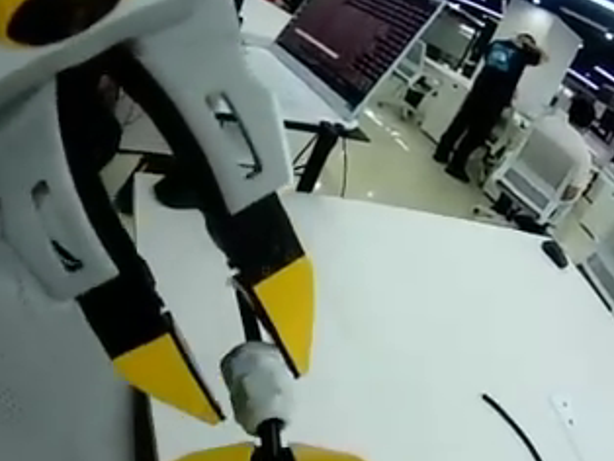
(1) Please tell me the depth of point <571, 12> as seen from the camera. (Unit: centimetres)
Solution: approximately 437.6 centimetres
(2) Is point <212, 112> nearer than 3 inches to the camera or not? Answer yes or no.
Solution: no
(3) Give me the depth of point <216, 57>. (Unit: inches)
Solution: approximately 3.8 inches
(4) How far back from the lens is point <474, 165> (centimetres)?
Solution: approximately 365.6 centimetres
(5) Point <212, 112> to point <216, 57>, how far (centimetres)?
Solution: approximately 1.5 centimetres
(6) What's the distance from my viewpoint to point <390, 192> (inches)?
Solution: approximately 108.7 inches
